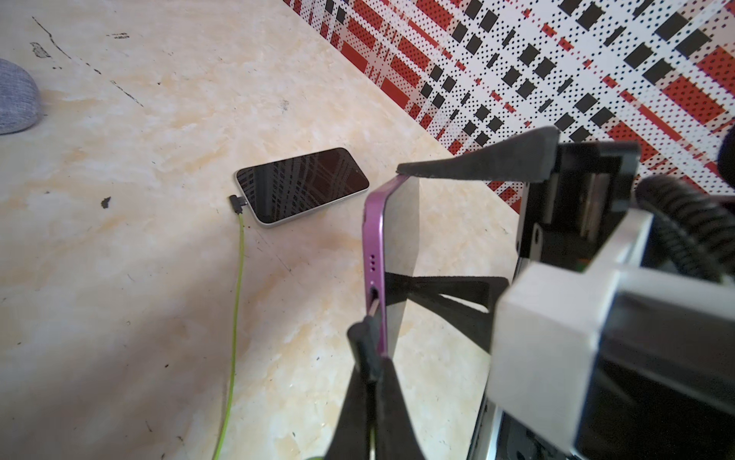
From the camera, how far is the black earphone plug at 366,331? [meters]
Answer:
I'd estimate 0.075 meters.
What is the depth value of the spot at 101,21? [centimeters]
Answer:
Depth: 30.7 centimeters.
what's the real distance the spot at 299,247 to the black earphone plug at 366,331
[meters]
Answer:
roughly 0.206 meters
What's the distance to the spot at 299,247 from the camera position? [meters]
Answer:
I'd say 0.268 meters.
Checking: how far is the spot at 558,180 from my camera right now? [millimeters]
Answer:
126 millimeters or so.
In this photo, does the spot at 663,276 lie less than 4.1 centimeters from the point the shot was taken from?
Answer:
Nope.
